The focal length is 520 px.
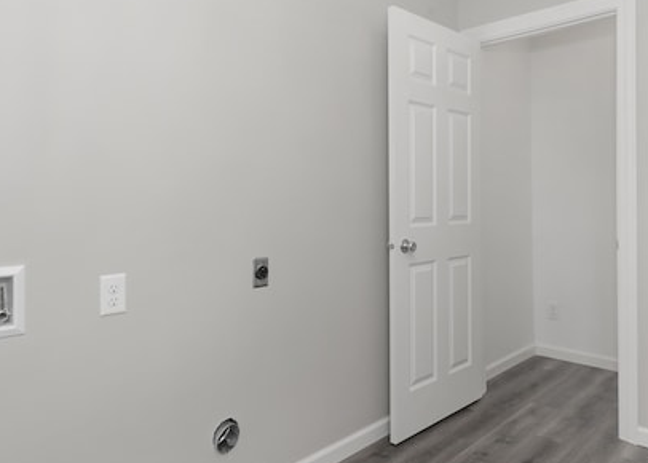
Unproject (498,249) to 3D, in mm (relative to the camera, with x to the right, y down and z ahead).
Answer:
(1237, 126, 3547)

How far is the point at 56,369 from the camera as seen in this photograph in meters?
1.62

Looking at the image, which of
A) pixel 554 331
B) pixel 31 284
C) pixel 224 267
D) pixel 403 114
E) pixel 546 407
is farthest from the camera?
pixel 554 331

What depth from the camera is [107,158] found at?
66.9 inches

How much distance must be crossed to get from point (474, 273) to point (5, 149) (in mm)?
2344

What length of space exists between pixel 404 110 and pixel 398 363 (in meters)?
1.24

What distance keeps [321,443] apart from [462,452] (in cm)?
69

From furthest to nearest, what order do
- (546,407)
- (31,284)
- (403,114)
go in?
(546,407) → (403,114) → (31,284)

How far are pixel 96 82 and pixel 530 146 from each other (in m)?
3.24

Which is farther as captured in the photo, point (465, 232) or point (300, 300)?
point (465, 232)

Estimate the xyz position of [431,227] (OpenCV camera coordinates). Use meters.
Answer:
(0.57, -0.02, 2.67)

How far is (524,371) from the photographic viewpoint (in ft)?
11.8

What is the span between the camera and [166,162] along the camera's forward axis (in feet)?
6.02

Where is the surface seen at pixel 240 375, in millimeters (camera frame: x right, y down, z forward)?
(-319, 561, 2071)

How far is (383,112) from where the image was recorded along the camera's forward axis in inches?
104

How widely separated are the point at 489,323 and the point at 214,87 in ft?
8.01

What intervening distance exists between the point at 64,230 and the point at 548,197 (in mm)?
3364

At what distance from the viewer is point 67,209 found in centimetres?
162

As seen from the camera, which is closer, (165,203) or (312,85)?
(165,203)

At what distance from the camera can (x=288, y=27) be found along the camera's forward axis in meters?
2.19

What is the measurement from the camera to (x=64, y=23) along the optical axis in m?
1.60

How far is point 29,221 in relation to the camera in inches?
61.2

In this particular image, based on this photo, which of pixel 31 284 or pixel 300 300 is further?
pixel 300 300
